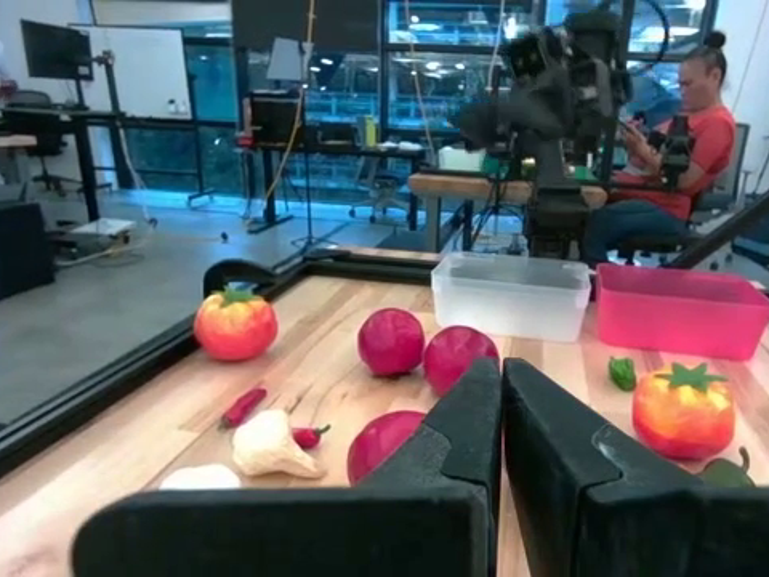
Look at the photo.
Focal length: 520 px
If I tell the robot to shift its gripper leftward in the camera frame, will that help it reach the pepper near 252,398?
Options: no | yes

yes

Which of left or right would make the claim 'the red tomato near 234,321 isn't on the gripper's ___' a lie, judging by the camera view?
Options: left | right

left

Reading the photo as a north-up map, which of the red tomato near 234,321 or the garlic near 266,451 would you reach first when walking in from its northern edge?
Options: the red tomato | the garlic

the red tomato

